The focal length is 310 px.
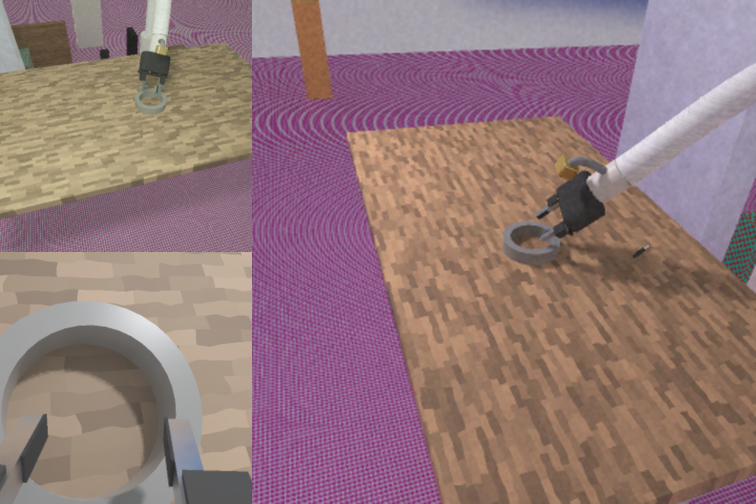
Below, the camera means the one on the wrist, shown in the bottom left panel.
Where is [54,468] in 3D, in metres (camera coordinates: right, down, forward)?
(-0.032, 0.041, 0.151)

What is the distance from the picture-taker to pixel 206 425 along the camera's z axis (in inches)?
6.92

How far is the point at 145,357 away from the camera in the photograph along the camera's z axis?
0.16m

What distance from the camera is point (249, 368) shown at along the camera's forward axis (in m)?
0.20

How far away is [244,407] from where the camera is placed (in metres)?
0.18

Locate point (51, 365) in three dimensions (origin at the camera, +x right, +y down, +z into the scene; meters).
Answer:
(-0.039, -0.007, 0.164)

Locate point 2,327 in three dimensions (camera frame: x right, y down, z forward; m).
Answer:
(-0.065, -0.027, 0.163)

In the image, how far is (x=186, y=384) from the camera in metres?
0.15

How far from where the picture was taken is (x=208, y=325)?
19.6cm

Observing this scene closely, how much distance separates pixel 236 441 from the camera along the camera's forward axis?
0.583ft

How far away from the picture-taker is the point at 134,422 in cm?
16.6

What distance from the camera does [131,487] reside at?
13.7 centimetres
